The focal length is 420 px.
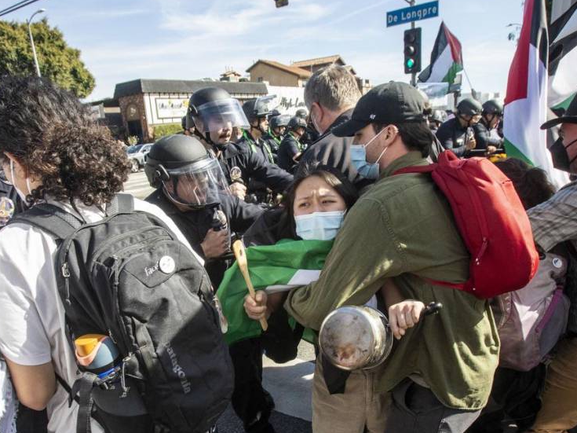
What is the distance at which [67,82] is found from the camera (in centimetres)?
3421

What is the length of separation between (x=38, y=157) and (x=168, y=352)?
0.75m

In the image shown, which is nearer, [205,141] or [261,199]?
[205,141]

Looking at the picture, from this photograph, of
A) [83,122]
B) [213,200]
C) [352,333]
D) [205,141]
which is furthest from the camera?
[205,141]

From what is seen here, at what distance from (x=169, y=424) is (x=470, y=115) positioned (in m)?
6.68

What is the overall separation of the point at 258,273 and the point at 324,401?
59cm

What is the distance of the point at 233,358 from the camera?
8.33 ft

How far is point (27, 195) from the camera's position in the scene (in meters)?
1.46

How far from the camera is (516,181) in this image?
221 cm

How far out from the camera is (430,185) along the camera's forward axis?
1.42 metres

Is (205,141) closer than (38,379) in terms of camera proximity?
No

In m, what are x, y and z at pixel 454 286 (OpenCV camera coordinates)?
(0.56, 0.23, 1.38)

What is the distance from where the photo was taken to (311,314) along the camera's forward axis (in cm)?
143

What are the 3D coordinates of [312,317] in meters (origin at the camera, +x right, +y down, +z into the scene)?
(0.09, 0.35, 1.43)

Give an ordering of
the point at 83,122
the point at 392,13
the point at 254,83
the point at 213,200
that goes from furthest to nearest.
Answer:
the point at 254,83
the point at 392,13
the point at 213,200
the point at 83,122

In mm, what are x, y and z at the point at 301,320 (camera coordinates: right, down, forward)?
(50, 372, 1496)

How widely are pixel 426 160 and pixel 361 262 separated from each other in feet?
2.18

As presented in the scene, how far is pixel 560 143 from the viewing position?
2.21 m

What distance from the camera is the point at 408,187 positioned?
139 cm

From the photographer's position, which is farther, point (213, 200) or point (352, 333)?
point (213, 200)

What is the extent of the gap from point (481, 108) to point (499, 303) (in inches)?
243

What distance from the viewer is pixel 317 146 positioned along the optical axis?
2334 mm

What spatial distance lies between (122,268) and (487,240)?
1.11 meters
